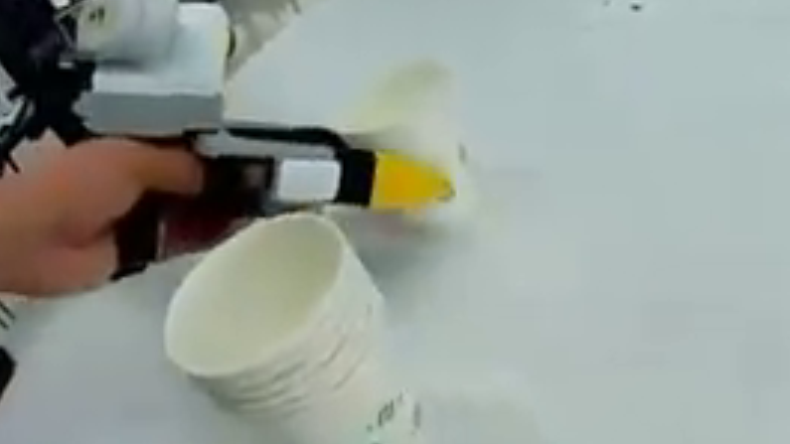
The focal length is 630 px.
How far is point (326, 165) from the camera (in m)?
0.297
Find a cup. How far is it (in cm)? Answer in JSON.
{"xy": [278, 347], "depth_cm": 19.3}
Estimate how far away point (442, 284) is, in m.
0.342
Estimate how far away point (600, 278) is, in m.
0.295
